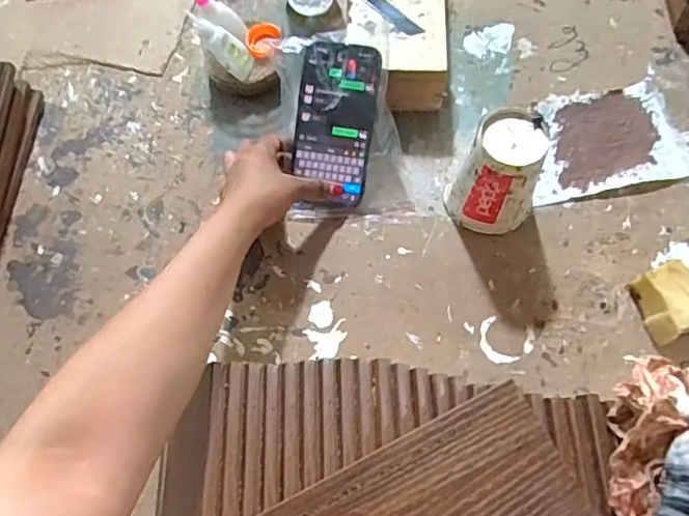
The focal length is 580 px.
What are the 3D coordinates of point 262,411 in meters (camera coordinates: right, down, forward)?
(-0.063, 0.117, 0.444)

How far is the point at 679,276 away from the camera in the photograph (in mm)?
561

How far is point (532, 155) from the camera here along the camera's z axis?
0.51 meters

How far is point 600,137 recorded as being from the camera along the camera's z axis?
26.19 inches

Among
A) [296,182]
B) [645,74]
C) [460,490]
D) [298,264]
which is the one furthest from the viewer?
[645,74]

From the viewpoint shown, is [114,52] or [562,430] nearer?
[562,430]

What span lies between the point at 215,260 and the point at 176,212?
20.6 centimetres

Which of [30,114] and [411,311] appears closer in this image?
[411,311]

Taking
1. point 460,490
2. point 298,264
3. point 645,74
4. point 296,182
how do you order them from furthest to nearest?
point 645,74
point 298,264
point 296,182
point 460,490

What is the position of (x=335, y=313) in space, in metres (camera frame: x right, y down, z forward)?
(-0.009, 0.056, 0.586)

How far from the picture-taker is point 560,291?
0.59 meters

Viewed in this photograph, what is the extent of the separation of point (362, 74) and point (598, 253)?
30.7cm

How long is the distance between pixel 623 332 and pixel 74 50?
69.3 cm

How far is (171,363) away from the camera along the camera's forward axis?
0.38 meters

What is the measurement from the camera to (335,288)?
23.47 inches

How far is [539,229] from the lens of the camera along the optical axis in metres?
0.62

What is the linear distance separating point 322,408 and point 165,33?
525 mm

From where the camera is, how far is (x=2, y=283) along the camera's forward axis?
1.938ft

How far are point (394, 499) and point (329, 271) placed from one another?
10.08 inches

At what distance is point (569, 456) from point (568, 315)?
18.5cm

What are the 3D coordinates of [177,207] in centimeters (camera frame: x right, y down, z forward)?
(-18.0, -5.4, 63.2)

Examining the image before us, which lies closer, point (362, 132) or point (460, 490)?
point (460, 490)

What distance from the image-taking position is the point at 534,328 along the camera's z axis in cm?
57.8
